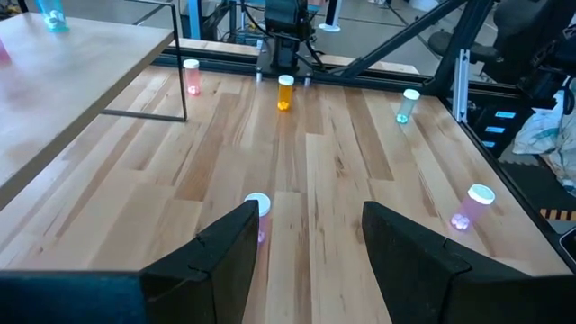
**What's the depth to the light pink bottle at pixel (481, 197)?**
338 millimetres.

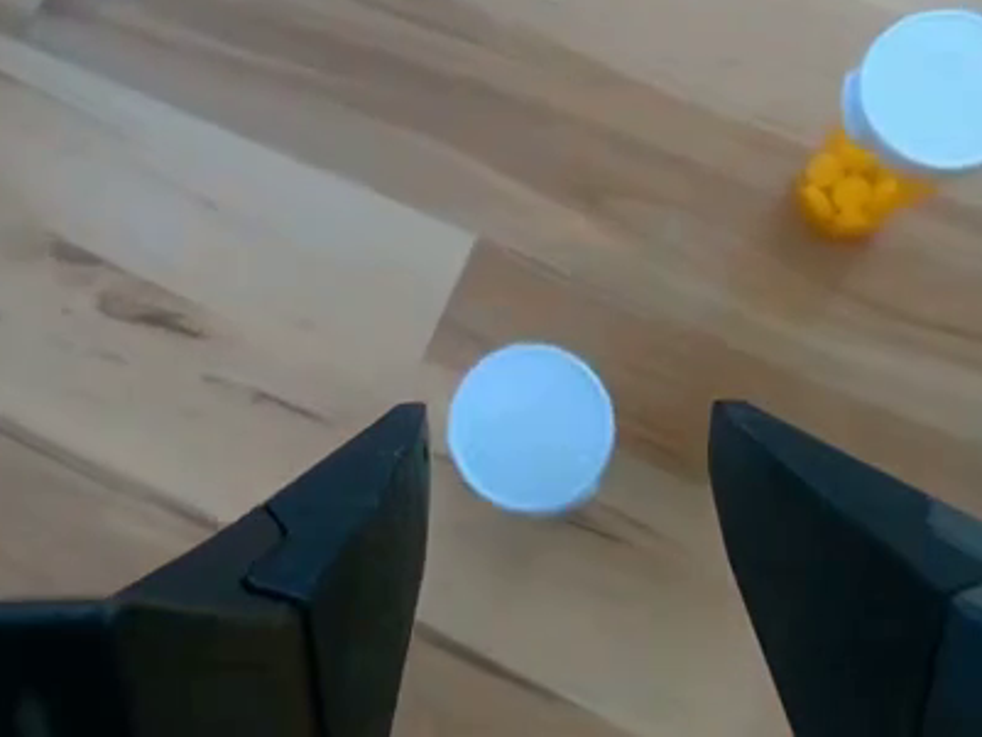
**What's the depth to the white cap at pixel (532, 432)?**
127 millimetres.

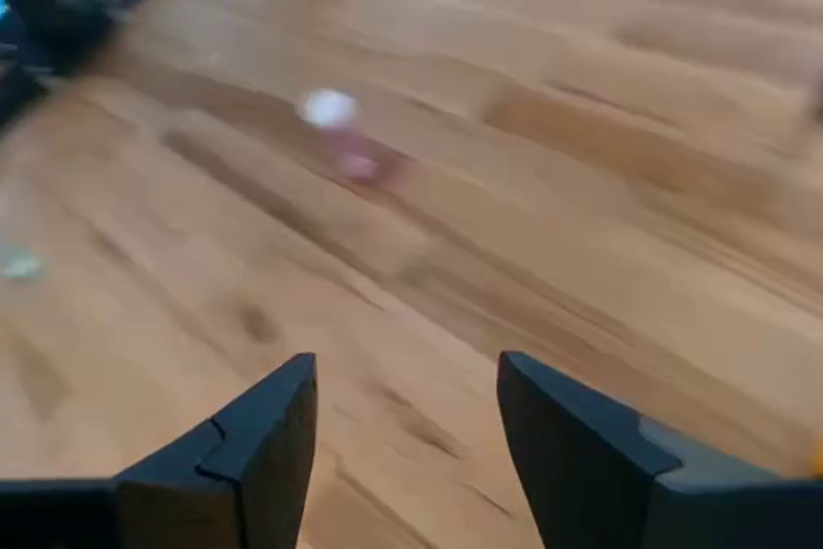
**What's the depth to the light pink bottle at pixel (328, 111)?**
307 millimetres.

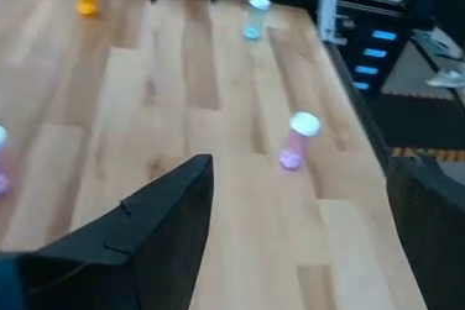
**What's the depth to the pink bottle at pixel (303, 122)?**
395 millimetres.

